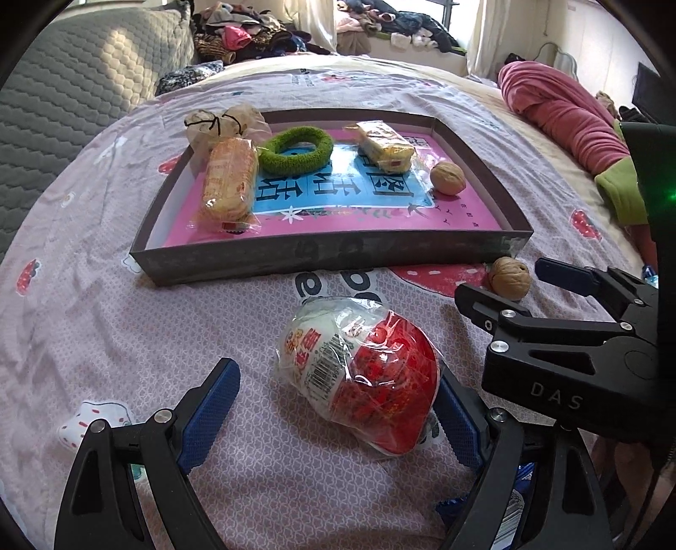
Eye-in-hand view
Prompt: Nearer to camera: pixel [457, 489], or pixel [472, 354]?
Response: Looks like pixel [457, 489].

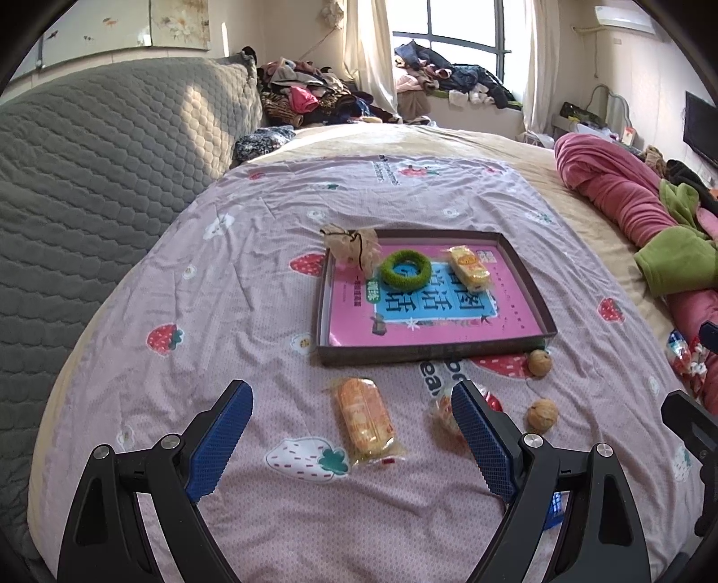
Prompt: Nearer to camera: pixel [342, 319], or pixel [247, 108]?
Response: Looks like pixel [342, 319].

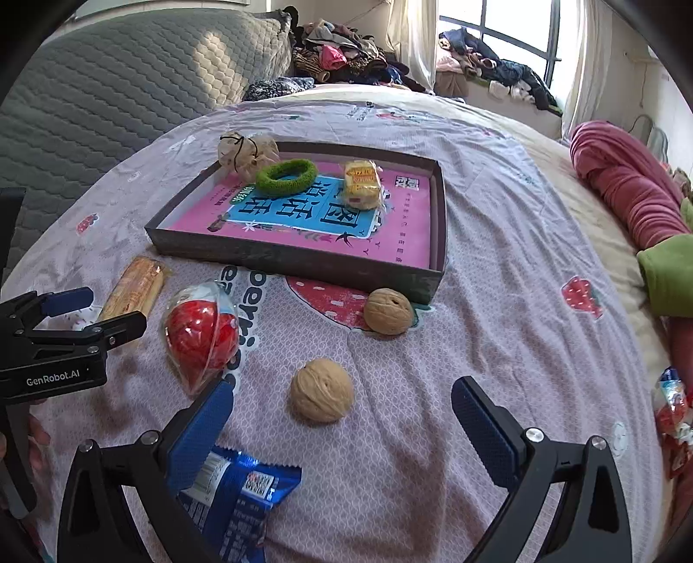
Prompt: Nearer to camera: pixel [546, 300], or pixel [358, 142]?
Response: Looks like pixel [546, 300].

